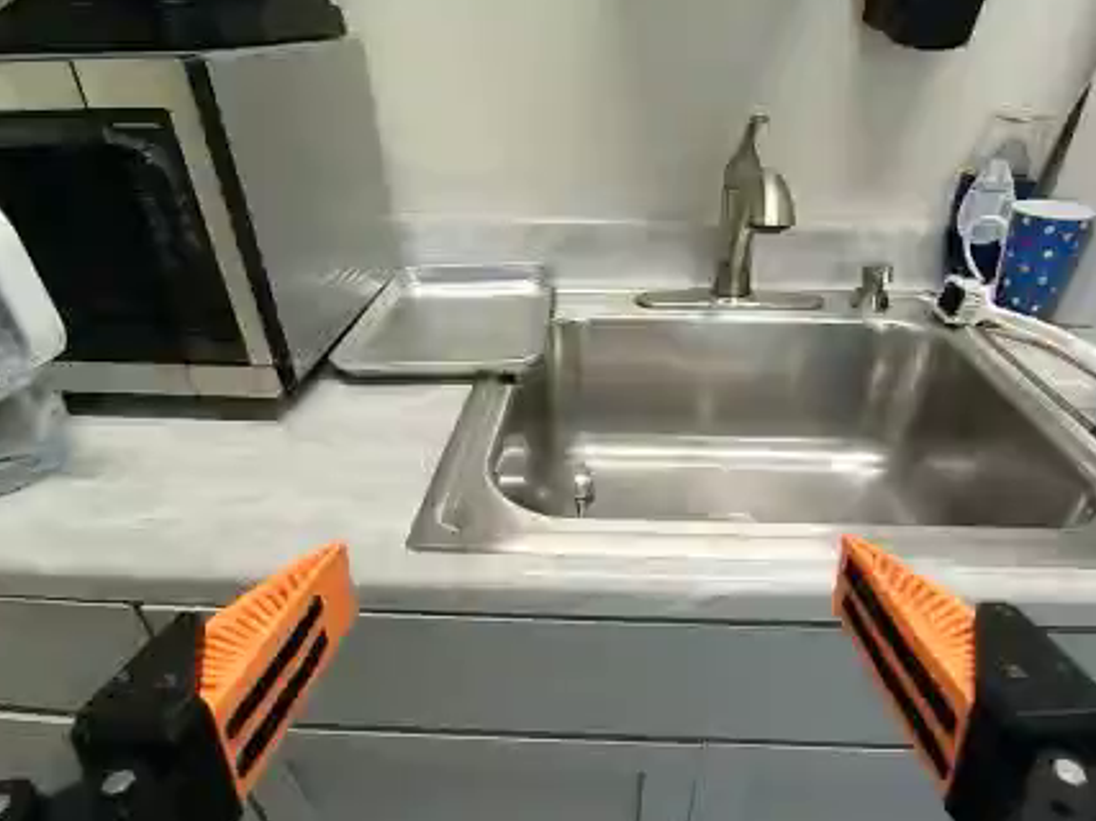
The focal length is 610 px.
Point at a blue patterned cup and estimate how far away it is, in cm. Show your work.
Position in the image: (1045, 237)
Endpoints: (1020, 312), (1057, 200)
Span in the image = √((1057 − 1020)² + (312 − 200)²) = 118 px
Physical span ≈ 13.7 cm
Depth = focal length × physical span / span in the image = 610 × 13.7 / 118 = 70.8 cm
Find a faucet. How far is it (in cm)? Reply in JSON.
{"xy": [755, 203], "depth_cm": 60.7}
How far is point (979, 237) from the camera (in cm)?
81.6
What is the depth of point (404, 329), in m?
0.775
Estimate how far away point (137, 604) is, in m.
0.475
